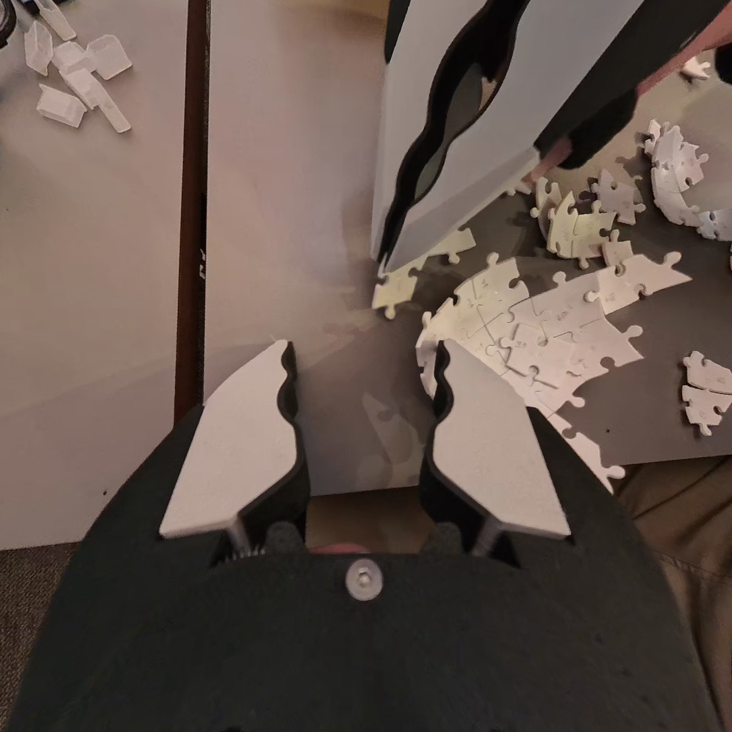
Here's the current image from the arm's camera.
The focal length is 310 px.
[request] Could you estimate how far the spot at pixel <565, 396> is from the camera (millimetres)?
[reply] ~168 millimetres.
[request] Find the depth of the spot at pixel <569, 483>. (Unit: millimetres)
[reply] ~68 millimetres.
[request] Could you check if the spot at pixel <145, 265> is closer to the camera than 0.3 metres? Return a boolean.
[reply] True
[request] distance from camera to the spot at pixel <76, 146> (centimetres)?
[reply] ~14.6 centimetres.
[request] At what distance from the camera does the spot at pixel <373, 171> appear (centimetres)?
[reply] ~16.6 centimetres.
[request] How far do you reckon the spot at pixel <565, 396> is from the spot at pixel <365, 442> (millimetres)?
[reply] ~113 millimetres.
